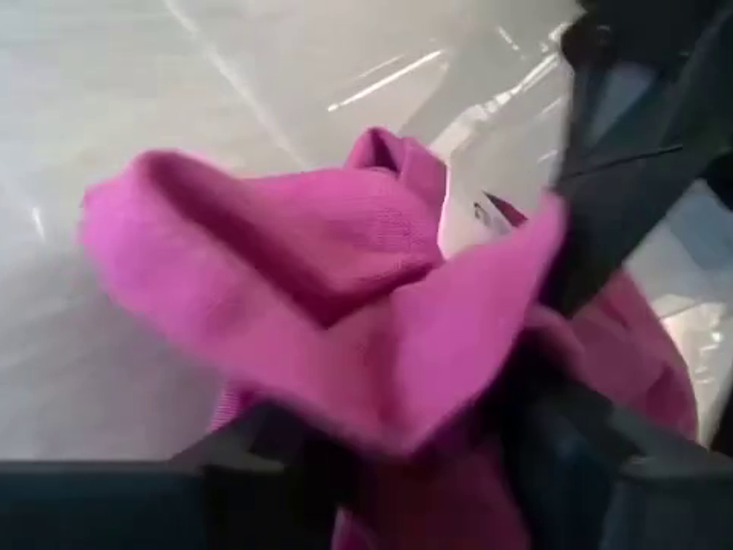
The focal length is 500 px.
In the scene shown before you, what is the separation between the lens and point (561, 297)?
0.097 metres

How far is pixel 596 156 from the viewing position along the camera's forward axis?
0.106m

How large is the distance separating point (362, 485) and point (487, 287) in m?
0.042

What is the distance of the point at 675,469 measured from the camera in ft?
0.178

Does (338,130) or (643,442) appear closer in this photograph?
(643,442)

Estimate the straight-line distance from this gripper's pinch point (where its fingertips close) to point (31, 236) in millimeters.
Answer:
118

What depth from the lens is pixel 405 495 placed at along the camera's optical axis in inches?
3.45

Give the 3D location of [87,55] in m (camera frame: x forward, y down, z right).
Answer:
(0.171, -0.075, -0.095)

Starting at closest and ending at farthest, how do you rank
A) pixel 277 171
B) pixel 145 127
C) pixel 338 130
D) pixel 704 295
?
pixel 145 127 → pixel 277 171 → pixel 338 130 → pixel 704 295

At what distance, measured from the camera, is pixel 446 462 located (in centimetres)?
8.8

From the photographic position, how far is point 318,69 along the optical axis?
23.4 centimetres

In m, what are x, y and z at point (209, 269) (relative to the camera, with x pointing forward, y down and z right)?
(0.077, -0.001, -0.024)

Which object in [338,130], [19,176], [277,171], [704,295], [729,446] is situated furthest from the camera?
[704,295]

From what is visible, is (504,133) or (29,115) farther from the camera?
(504,133)

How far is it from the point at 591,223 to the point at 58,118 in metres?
0.160

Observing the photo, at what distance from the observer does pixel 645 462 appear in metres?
0.057

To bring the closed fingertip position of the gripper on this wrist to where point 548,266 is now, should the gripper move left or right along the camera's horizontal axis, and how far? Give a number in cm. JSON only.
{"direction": "right", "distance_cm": 2.2}

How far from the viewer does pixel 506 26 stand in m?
0.372

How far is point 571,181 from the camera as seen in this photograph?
4.24 inches

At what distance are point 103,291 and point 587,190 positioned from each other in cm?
13.5

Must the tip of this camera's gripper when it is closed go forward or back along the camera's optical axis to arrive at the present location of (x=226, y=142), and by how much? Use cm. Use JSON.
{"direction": "forward", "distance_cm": 8.2}

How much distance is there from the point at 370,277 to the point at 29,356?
0.327 ft

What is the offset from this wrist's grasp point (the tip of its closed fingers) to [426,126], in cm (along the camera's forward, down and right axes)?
(16.0, -10.1, 2.0)

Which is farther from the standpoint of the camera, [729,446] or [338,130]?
[729,446]

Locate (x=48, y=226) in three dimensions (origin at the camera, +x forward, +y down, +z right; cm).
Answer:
(14.6, -1.4, -9.3)

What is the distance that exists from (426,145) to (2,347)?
203 mm

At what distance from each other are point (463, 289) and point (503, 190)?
0.708 ft
